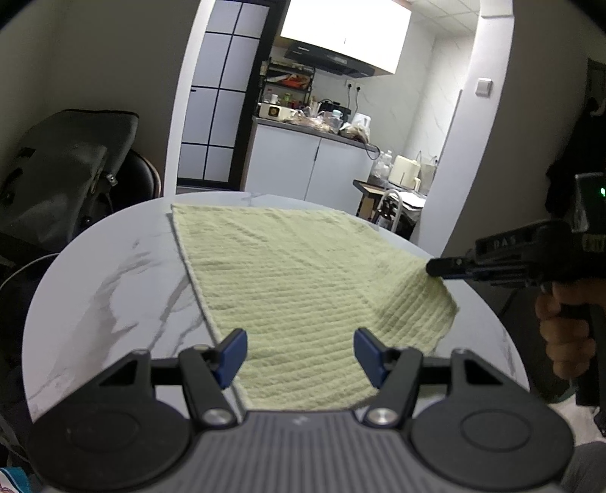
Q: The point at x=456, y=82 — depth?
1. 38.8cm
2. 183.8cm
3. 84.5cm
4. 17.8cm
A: 2. 183.8cm
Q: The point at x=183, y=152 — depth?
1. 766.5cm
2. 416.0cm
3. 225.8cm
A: 3. 225.8cm
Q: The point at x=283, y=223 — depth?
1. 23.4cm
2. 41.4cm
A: 2. 41.4cm
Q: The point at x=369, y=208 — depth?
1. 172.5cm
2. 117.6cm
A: 1. 172.5cm
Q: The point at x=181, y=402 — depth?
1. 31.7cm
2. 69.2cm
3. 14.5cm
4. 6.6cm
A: 3. 14.5cm
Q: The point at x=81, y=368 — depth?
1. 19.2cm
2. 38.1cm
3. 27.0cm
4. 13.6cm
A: 4. 13.6cm
